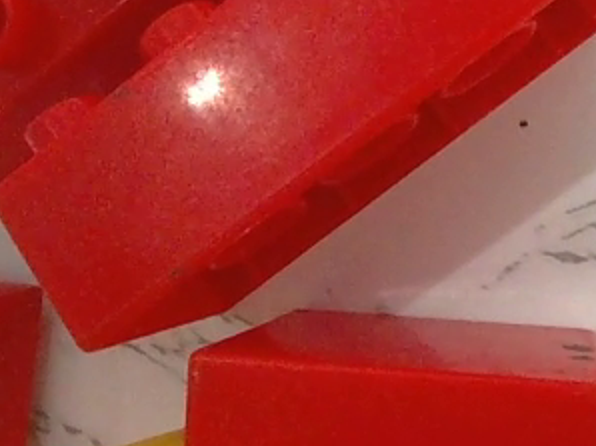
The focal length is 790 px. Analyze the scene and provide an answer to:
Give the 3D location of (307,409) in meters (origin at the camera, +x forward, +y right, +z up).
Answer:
(0.072, 0.001, -0.016)

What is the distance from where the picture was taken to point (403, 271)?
0.330ft

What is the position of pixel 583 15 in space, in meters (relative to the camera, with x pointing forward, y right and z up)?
(0.083, 0.032, 0.023)

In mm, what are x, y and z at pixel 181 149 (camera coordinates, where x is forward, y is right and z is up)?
(76, -11, 7)

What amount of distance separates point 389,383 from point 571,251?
36 mm

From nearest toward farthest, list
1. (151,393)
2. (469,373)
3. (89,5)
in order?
(469,373) → (89,5) → (151,393)

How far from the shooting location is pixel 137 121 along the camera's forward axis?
7.8cm

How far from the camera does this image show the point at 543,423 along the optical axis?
66mm

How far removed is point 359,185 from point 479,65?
2.7cm

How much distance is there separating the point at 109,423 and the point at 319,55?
66 mm

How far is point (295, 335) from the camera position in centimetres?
8.6

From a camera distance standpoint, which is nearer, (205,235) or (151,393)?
(205,235)

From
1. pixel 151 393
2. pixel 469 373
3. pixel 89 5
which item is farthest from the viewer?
pixel 151 393

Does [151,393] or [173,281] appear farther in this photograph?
[151,393]

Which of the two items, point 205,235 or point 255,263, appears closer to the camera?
point 205,235

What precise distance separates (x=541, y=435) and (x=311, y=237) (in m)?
0.04

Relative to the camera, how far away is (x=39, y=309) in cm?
11.3

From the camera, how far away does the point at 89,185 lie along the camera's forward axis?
0.261 ft

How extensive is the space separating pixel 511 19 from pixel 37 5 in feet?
0.18

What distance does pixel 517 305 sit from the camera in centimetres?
9.6

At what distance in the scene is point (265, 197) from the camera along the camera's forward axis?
0.07m

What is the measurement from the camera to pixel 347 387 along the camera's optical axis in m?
0.07

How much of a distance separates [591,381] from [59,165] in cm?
5.4
